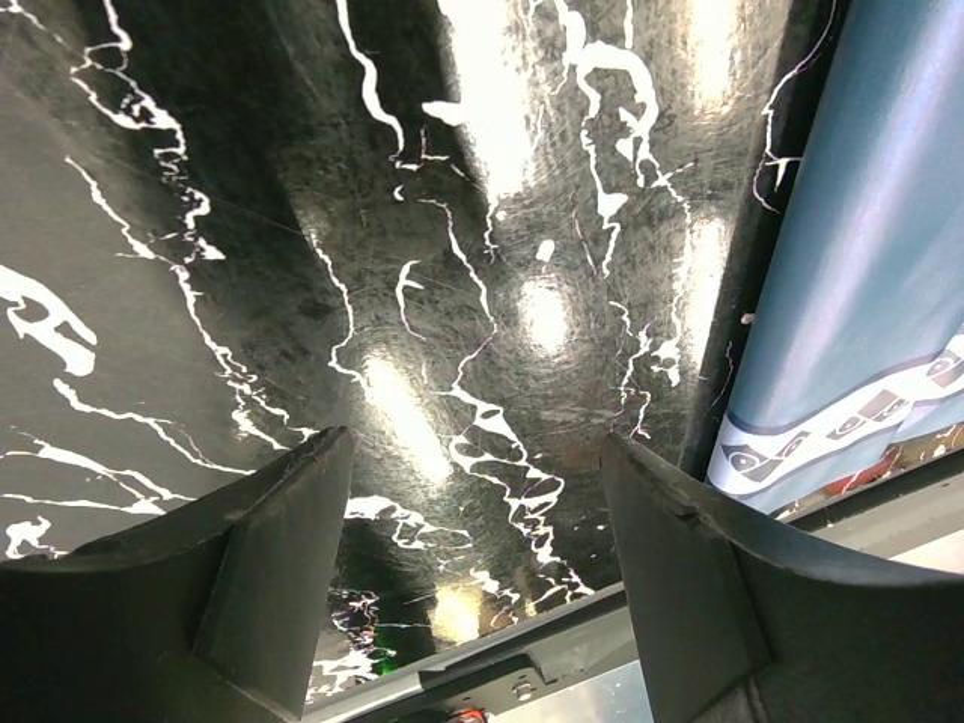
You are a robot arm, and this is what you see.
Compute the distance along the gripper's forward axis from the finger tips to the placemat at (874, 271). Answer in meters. 0.058 m
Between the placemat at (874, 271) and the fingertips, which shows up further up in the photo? the placemat at (874, 271)
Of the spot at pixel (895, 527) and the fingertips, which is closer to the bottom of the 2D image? the spot at pixel (895, 527)
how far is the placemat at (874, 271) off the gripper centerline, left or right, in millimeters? right: 122 mm
